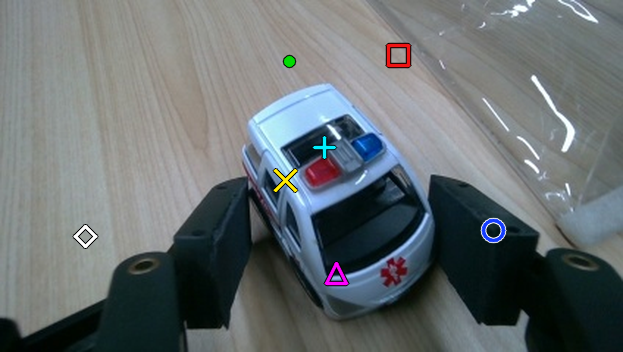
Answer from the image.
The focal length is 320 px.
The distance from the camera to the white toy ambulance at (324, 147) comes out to 8.0 centimetres.
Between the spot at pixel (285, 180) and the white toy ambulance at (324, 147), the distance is 1.3 centimetres.
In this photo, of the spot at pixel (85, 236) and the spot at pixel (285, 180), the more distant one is the spot at pixel (85, 236).
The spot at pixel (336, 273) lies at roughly 8.5 centimetres from the camera.
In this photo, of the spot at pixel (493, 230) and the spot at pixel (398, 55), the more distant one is the spot at pixel (398, 55).
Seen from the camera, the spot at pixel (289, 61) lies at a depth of 15.6 centimetres.
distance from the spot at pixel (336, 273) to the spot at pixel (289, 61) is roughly 11.0 centimetres
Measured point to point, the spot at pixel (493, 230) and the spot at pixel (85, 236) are 12.8 centimetres apart.
